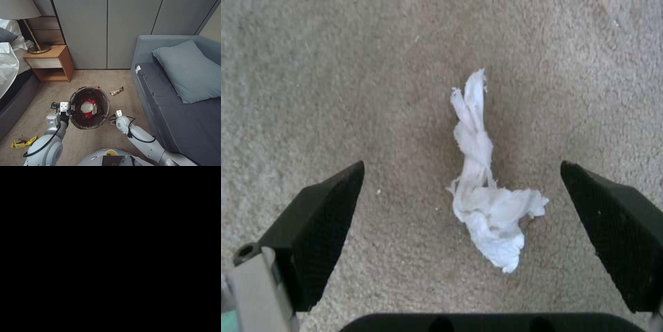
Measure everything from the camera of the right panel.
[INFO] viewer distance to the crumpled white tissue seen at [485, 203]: 12.4 centimetres.
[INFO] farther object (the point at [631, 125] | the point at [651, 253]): The point at [631, 125].
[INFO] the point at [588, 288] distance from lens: 16.4 centimetres.
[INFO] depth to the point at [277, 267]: 7.0 centimetres.
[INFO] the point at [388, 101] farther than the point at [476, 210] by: 2.1 centimetres.
